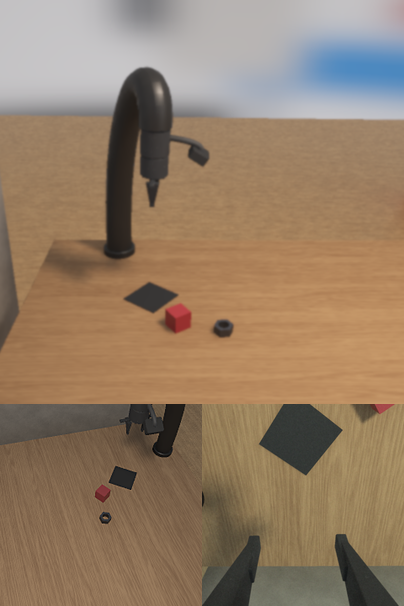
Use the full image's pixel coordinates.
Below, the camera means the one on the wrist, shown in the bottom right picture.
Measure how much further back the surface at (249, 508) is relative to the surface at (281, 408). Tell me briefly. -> Roughly 10.3 cm.
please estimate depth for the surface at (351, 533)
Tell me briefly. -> 47.1 cm.
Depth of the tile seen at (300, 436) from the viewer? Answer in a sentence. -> I'd estimate 35.9 cm.
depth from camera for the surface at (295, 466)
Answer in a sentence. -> The depth is 38.7 cm.
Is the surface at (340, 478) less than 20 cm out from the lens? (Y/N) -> N.
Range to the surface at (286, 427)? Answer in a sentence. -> I'd say 35.2 cm.
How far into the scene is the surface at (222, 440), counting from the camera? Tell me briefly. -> Depth: 36.6 cm.
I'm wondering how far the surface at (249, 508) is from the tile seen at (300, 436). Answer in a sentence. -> My estimate is 17.6 cm.
